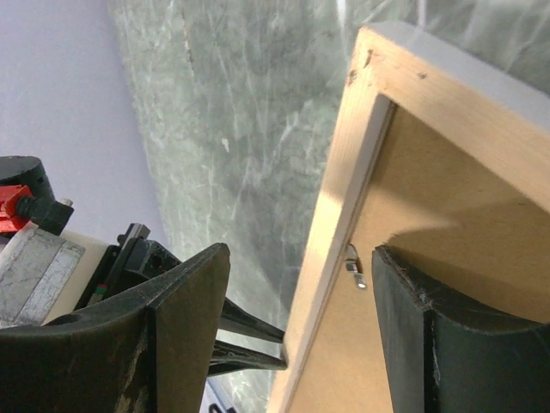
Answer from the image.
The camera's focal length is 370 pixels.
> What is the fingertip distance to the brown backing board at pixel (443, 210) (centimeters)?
5.7
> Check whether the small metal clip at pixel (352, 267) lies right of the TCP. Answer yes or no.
Yes
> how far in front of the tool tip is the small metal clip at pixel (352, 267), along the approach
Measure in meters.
0.009
